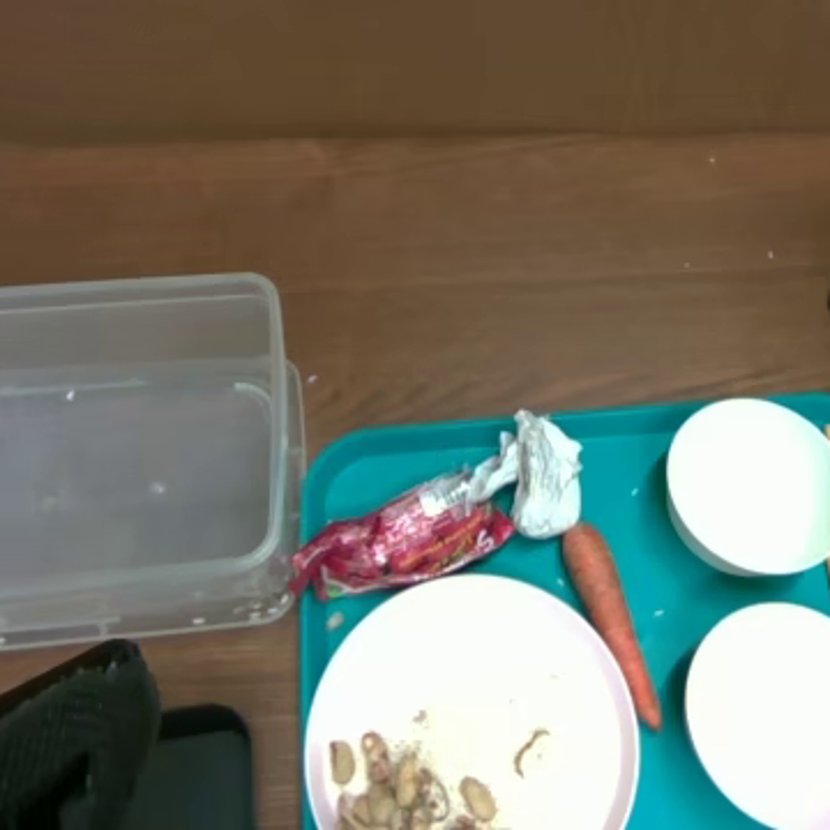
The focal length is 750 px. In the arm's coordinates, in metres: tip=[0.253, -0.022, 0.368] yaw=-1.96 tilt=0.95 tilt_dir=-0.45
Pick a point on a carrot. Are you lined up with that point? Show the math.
Carrot: at (584, 545)
Going straight down, the gripper lands at: (452, 787)
Gap right in the picture ≈ 0.076 m
Gap up in the picture ≈ 0.137 m
Picture right, in the arm's axes = (cos(yaw), sin(yaw)) = (cos(-1.96), sin(-1.96)) = (-0.379, -0.925)
Picture up, in the arm's axes = (-sin(yaw), cos(yaw)) = (0.925, -0.379)
Move = gap right × picture right + gap up × picture up = 0.076 × (-0.379, -0.925) + 0.137 × (0.925, -0.379) = (0.098, -0.122) m
New position = tip + move = (0.253, -0.022) + (0.098, -0.122) = (0.351, -0.144) m
Distance to move = √(0.098² + (-0.122)²) = 0.156 m
Lined up (within 0.02 m)? 0.156 ≥ 0.02, so no
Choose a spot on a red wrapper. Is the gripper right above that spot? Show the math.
Red wrapper: at (409, 542)
Going straight down, the gripper lands at: (452, 787)
Gap right in the picture ≈ -0.033 m
Gap up in the picture ≈ 0.137 m
Picture right, in the arm's axes = (cos(yaw), sin(yaw)) = (cos(-1.96), sin(-1.96)) = (-0.379, -0.925)
Picture up, in the arm's axes = (-sin(yaw), cos(yaw)) = (0.925, -0.379)
Move = gap right × picture right + gap up × picture up = -0.033 × (-0.379, -0.925) + 0.137 × (0.925, -0.379) = (0.139, -0.021) m
New position = tip + move = (0.253, -0.022) + (0.139, -0.021) = (0.392, -0.043) m
Distance to move = √(0.139² + (-0.021)²) = 0.141 m
Lined up (within 0.02 m)? 0.141 ≥ 0.02, so no
